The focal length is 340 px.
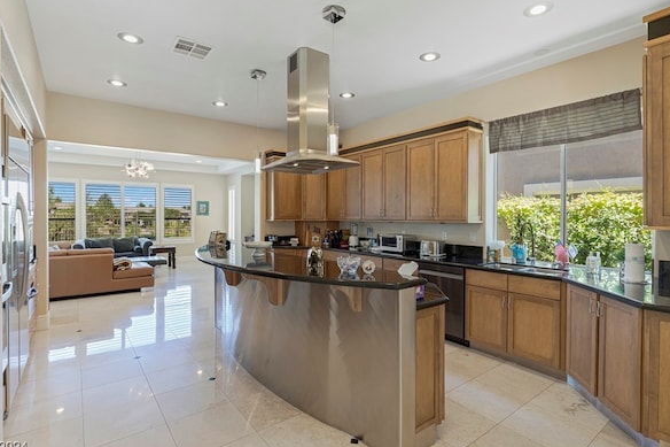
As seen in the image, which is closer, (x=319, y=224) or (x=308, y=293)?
(x=308, y=293)

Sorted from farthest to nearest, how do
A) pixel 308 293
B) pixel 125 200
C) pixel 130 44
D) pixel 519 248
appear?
1. pixel 125 200
2. pixel 519 248
3. pixel 130 44
4. pixel 308 293

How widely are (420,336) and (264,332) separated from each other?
142 centimetres

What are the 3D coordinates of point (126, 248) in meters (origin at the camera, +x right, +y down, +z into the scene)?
(-5.41, 0.65, 8.89)

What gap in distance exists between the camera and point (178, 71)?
12.3ft

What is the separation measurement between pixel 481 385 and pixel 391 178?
284 centimetres

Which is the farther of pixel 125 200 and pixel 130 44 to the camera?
pixel 125 200

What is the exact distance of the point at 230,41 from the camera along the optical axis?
3.11 meters

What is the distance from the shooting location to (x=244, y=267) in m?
2.60

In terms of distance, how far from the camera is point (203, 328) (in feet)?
14.3

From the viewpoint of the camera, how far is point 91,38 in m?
3.05

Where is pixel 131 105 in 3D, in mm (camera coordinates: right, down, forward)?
(-2909, -1689, 4838)

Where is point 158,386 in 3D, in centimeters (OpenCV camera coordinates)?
(-146, 134, 286)

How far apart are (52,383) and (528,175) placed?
5.08 metres

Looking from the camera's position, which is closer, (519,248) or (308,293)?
(308,293)

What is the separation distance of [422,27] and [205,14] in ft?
5.81

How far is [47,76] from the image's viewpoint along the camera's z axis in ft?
12.6

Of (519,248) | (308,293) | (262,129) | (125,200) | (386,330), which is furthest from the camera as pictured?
(125,200)

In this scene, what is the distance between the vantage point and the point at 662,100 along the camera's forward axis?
234cm

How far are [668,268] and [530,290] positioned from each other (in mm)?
977

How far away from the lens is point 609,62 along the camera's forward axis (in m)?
3.16

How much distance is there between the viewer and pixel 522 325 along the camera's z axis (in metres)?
3.24

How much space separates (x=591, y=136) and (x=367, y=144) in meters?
2.82
